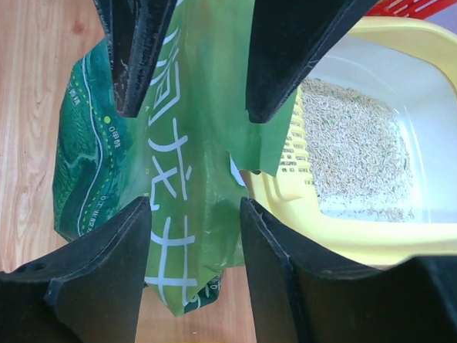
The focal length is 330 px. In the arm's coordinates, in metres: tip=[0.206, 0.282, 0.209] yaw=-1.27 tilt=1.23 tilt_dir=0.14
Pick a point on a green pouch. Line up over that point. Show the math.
Green pouch: pixel (156, 155)
Going straight down, the gripper lands at: (180, 209)
Gap right in the picture ≈ -0.007 m
Gap up in the picture ≈ 0.032 m
Picture right, in the arm's axes = (cos(yaw), sin(yaw)) = (cos(-1.27), sin(-1.27)) = (0.296, -0.955)
Picture up, in the arm's axes = (-sin(yaw), cos(yaw)) = (0.955, 0.296)
Move = gap right · picture right + gap up · picture up = -0.007 · (0.296, -0.955) + 0.032 · (0.955, 0.296) = (0.028, 0.016) m
New position = tip + move = (0.206, 0.282) + (0.028, 0.016) = (0.234, 0.298) m
Length of the move = √(0.028² + 0.016²) = 0.032 m
Lined up already (within 0.02 m)? 0.032 ≥ 0.02, so no
